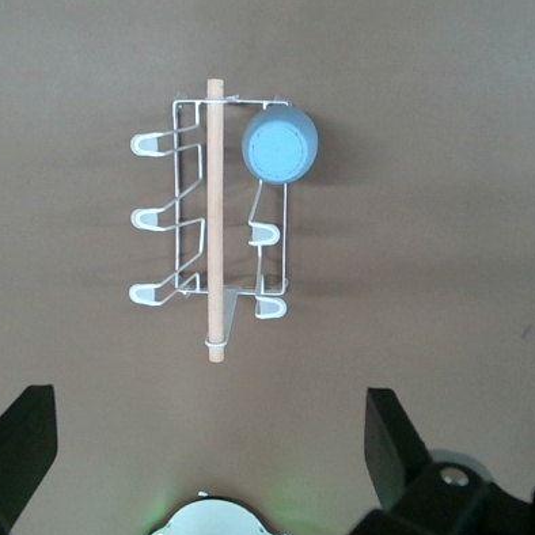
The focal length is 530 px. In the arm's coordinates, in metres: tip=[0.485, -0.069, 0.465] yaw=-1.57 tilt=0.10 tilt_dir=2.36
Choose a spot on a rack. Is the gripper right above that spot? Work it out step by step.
Rack: pixel (208, 219)
Spot straight below the gripper: (256, 234)
Offset right in the picture ≈ -0.040 m
Offset up in the picture ≈ 0.017 m
Picture right, in the arm's axes = (cos(yaw), sin(yaw)) = (cos(-1.57), sin(-1.57)) = (0.001, -1.000)
Picture up, in the arm's axes = (-sin(yaw), cos(yaw)) = (1.000, 0.001)
Move = offset right × picture right + offset up × picture up = -0.040 × (0.001, -1.000) + 0.017 × (1.000, 0.001) = (0.017, 0.040) m
New position = tip + move = (0.485, -0.069) + (0.017, 0.040) = (0.502, -0.029) m
Distance to move = √(0.017² + 0.040²) = 0.043 m
Lined up (within 0.02 m)? 0.043 ≥ 0.02, so no
